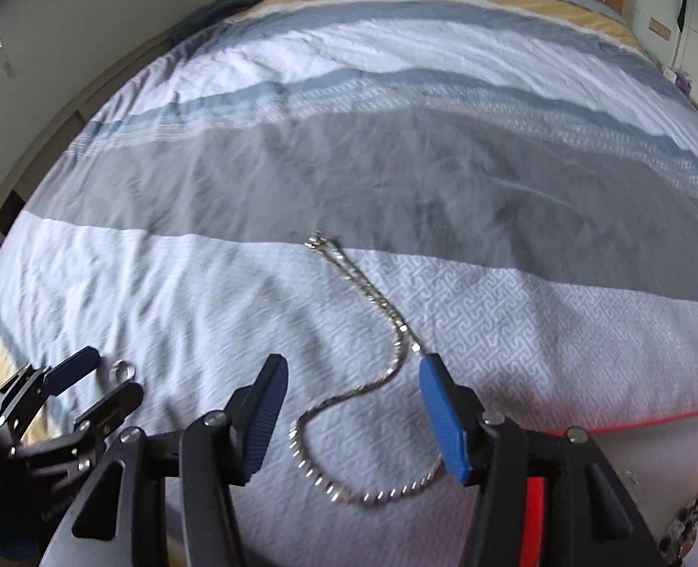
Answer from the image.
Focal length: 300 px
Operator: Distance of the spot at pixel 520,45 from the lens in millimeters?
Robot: 338 mm
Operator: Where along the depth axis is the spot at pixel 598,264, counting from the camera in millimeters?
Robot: 146 mm
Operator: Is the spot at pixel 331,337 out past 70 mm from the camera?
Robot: Yes
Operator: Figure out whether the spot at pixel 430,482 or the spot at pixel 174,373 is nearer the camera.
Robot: The spot at pixel 430,482
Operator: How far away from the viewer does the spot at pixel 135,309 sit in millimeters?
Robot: 188 mm
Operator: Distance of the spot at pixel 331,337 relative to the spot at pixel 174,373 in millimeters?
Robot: 102 mm
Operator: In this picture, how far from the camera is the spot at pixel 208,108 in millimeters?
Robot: 338 mm
